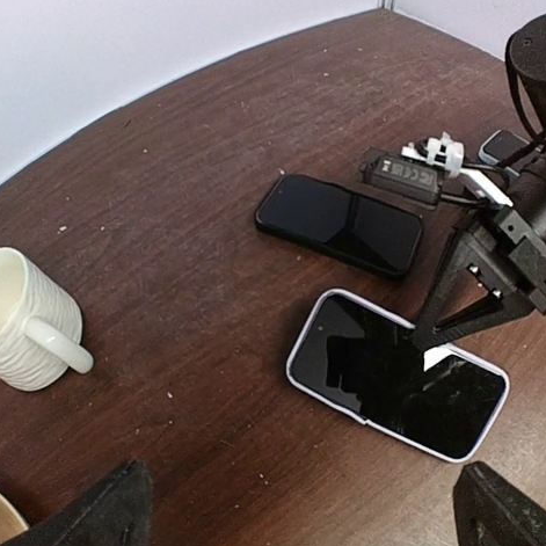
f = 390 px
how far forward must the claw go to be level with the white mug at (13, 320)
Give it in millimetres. Roughly 131mm.
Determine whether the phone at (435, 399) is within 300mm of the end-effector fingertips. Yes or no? Yes
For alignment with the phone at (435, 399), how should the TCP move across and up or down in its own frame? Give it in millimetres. 97mm right / 99mm down.
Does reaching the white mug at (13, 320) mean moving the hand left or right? left
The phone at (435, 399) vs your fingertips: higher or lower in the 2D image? Higher.
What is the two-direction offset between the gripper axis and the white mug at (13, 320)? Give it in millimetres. 207mm left / 29mm down.
